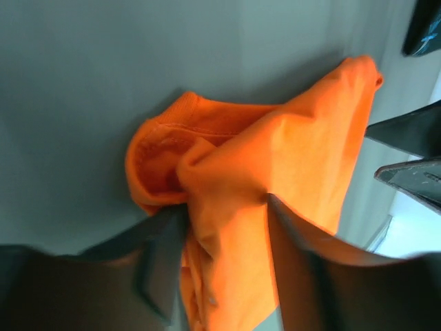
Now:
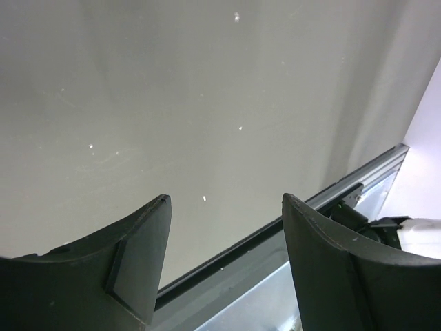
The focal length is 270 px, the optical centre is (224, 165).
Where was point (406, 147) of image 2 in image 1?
[391, 216]
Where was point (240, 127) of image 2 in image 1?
hidden
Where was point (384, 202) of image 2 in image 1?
hidden
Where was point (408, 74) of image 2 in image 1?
hidden
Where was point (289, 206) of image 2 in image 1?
on the gripper
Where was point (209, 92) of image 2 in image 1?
hidden
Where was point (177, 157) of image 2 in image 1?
out of view
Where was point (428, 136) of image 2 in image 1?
[407, 209]
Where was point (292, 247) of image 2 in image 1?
on the gripper
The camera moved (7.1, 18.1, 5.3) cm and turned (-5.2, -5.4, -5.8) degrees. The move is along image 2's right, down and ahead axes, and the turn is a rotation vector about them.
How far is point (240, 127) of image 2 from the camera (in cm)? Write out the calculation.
In image 1: hidden, so can't triangulate
Depth: about 29.1 cm
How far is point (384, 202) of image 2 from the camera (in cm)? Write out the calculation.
In image 1: hidden, so can't triangulate
Depth: about 80.2 cm
